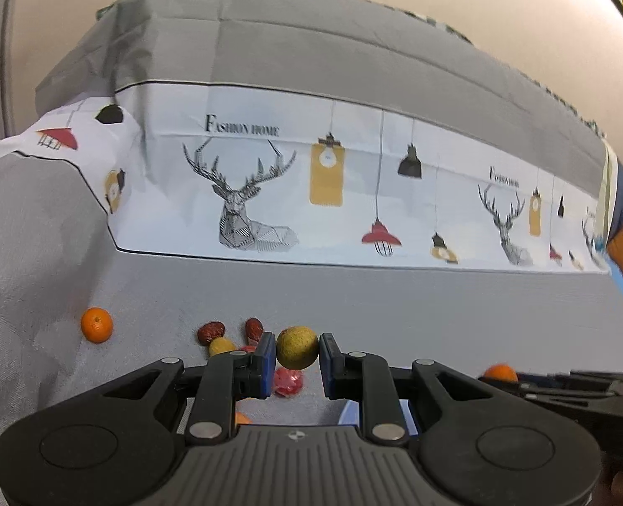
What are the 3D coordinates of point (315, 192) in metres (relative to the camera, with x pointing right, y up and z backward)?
(0.007, 0.104, -0.531)

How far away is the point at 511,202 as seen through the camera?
66.5 cm

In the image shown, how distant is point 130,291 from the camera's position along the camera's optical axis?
13.15 inches

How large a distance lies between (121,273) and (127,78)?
13.60 inches

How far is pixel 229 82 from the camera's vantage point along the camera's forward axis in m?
0.45

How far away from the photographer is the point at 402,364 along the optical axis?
1.143ft

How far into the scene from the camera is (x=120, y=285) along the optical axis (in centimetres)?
33.5

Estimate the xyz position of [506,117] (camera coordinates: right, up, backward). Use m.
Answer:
(0.480, 0.336, -0.601)

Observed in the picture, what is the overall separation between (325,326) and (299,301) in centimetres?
5.0

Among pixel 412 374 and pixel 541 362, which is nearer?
pixel 412 374

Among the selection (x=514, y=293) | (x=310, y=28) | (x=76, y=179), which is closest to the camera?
(x=76, y=179)

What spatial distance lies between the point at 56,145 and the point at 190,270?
10.08 inches

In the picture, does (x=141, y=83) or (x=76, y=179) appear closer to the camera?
(x=76, y=179)

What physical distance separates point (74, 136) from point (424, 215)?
0.62 m

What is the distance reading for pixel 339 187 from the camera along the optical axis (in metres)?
0.54

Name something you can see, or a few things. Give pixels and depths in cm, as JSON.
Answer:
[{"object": "yellow-green fruit", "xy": [296, 347], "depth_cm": 14.2}]

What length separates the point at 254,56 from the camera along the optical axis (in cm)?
44.7

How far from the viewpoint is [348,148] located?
538 millimetres
